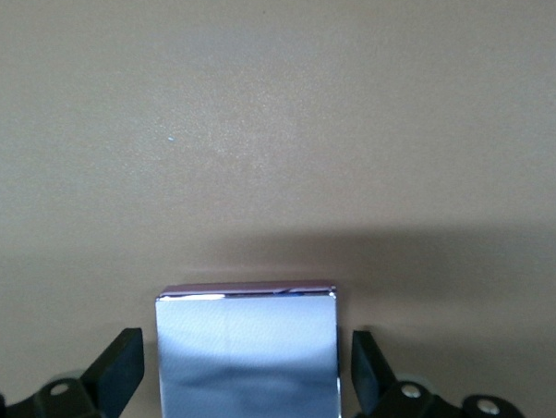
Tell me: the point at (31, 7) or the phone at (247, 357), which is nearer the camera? The phone at (247, 357)
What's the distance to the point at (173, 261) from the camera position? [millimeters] 163 millimetres
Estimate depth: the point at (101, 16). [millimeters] 164 millimetres
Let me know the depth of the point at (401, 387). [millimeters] 106 millimetres
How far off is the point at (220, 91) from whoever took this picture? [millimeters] 159 millimetres
